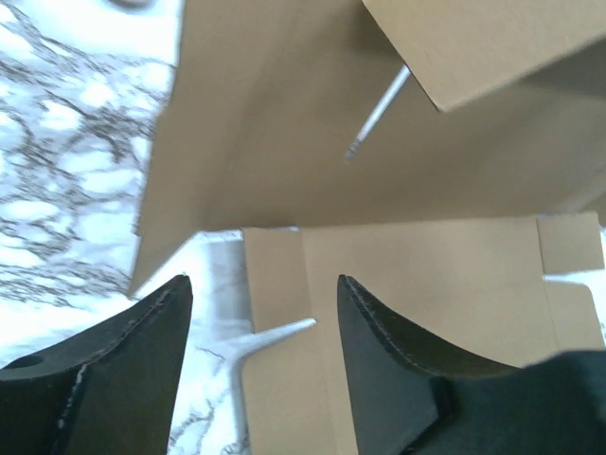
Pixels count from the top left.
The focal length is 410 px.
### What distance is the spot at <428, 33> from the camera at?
I'd say 11.6 cm.

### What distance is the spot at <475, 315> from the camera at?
I'd say 33.2 cm.

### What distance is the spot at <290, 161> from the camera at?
I'd say 20.2 cm.

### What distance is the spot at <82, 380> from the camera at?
I'd say 6.4 cm.

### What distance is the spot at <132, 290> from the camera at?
I'd say 20.6 cm.

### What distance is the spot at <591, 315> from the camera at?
I'd say 41.6 cm.

